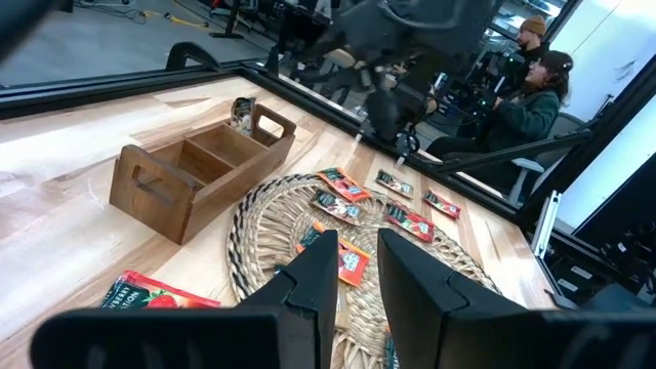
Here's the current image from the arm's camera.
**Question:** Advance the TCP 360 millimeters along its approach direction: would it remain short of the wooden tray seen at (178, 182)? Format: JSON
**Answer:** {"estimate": false}

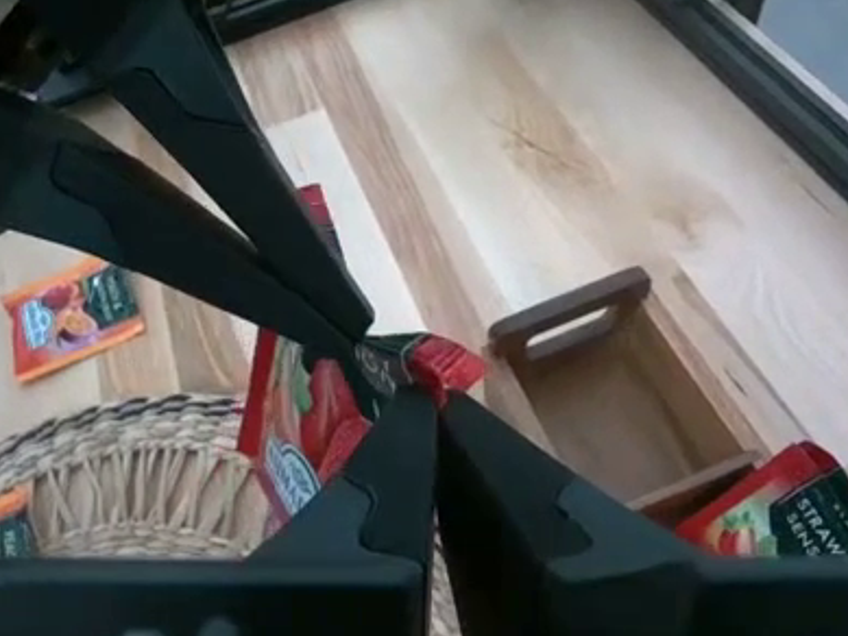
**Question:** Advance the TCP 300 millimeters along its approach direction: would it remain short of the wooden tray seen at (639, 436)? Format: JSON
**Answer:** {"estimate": false}

